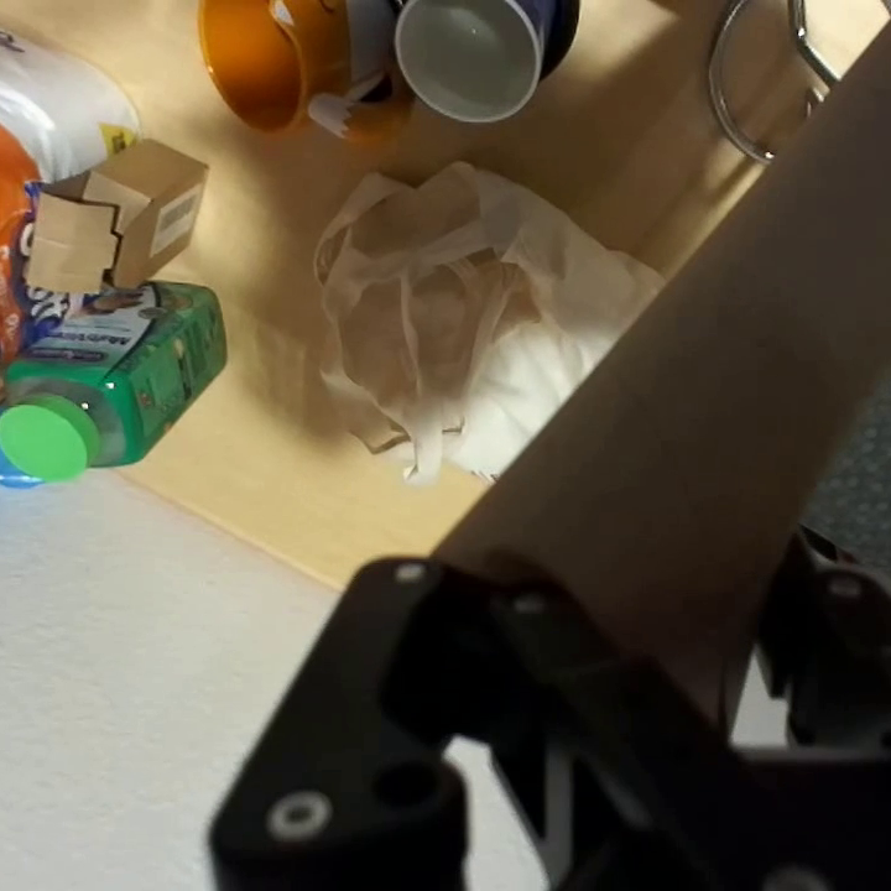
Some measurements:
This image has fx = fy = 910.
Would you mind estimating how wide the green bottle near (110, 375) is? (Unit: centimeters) The estimated width of the green bottle near (110, 375) is 11.1 cm.
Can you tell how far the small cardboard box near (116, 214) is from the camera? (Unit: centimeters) Relative to the camera, the small cardboard box near (116, 214) sits at a depth of 59.4 cm.
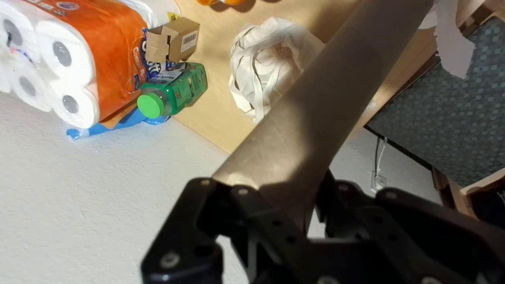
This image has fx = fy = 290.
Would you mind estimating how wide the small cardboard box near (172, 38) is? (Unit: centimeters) The estimated width of the small cardboard box near (172, 38) is 9.2 cm.
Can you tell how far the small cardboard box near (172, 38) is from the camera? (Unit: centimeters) Relative to the camera, the small cardboard box near (172, 38) sits at a depth of 64.4 cm.
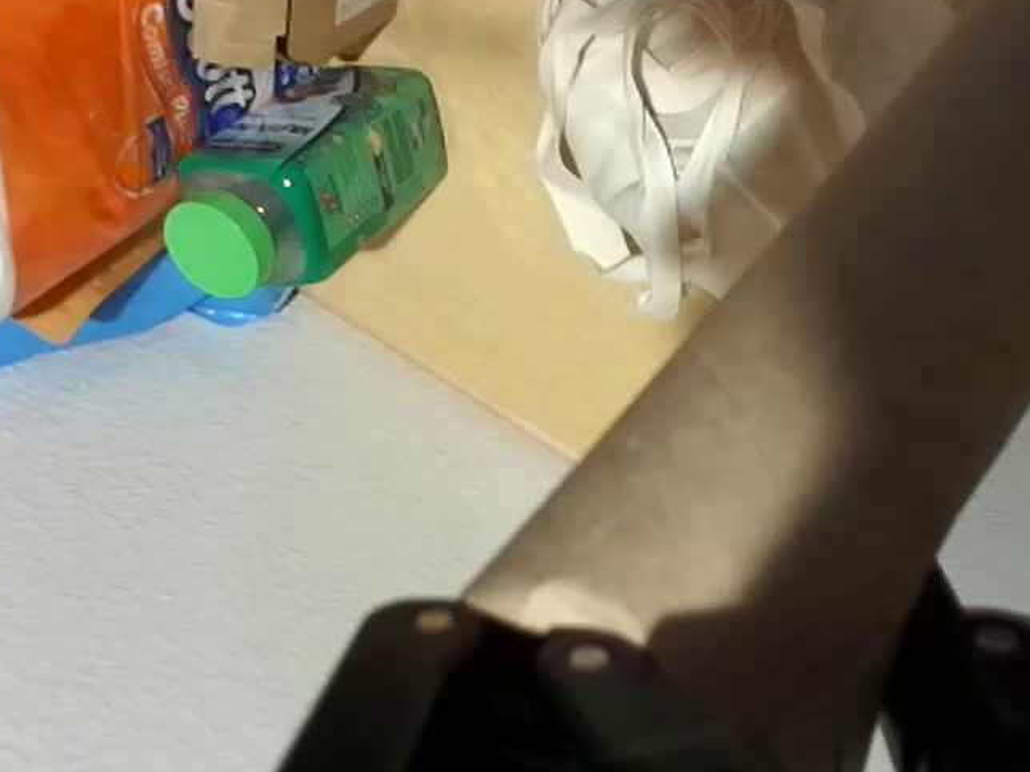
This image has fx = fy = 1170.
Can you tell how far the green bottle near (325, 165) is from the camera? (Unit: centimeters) Relative to the camera, the green bottle near (325, 165) sits at a depth of 66.0 cm.
